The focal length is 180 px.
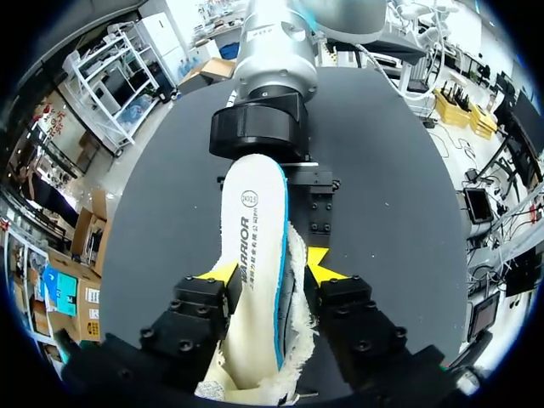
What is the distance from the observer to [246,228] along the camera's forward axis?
12.7cm

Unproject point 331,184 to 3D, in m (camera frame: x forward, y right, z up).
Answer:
(0.150, 0.049, 0.013)

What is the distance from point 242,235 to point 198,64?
367.0 cm

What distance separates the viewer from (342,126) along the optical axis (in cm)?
27.4

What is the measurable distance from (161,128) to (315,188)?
1.641ft

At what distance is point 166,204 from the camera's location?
27.8cm

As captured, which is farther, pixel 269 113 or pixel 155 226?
pixel 155 226

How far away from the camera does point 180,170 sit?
309mm

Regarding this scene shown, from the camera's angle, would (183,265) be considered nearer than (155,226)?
Yes

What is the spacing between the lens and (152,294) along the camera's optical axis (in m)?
0.204

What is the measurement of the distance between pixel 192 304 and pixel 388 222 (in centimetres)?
21.7

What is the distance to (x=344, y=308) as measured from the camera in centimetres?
6.7

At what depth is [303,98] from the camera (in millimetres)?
173

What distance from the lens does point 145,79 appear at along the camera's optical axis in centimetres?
202.6

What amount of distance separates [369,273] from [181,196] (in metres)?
0.297

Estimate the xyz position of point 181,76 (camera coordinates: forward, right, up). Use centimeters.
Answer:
(280.3, -198.0, 264.9)

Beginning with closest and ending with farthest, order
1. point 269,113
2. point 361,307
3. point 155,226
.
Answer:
point 361,307, point 269,113, point 155,226
